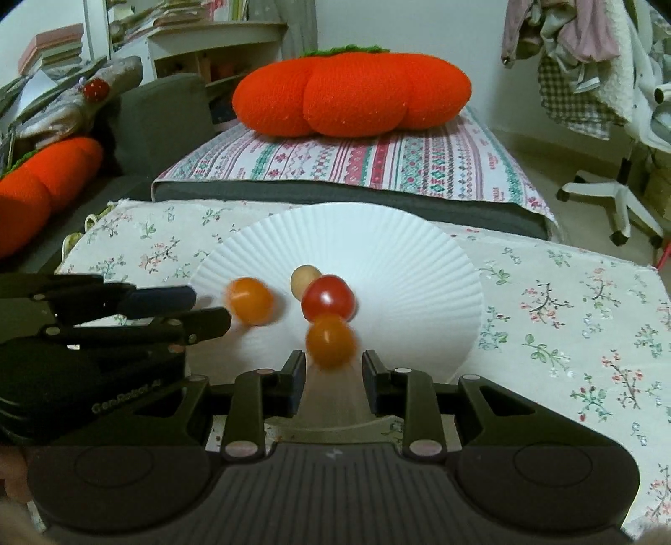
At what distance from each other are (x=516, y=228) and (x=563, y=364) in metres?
0.177

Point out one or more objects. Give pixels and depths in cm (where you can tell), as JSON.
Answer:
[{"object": "office chair", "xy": [620, 180]}, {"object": "small tan fruit", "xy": [304, 276], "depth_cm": 24.1}, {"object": "white paper plate", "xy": [399, 239], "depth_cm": 26.1}, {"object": "orange tomato", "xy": [250, 300], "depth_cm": 21.0}, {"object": "orange cushion", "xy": [42, 180]}, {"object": "red tomato", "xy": [328, 299], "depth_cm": 21.3}]

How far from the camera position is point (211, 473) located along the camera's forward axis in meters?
0.047

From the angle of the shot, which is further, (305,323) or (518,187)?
(518,187)

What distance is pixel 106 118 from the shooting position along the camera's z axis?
40.8 centimetres

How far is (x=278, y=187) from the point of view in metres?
0.362

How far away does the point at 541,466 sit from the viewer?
0.043m

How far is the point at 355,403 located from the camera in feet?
0.477

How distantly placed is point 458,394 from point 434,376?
7.5 cm

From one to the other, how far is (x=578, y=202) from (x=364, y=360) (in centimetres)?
141.3

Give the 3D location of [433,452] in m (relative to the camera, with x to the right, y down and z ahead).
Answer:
(0.020, 0.034, 0.055)

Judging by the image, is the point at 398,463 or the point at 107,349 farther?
the point at 107,349

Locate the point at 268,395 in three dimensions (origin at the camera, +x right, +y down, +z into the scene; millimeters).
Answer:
(-20, 34, 92)

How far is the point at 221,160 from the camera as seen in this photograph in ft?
1.275

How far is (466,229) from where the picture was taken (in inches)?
12.56

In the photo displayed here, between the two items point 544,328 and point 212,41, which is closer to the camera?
point 544,328

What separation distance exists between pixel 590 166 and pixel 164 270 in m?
2.045

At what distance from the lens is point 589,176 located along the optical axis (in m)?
1.049
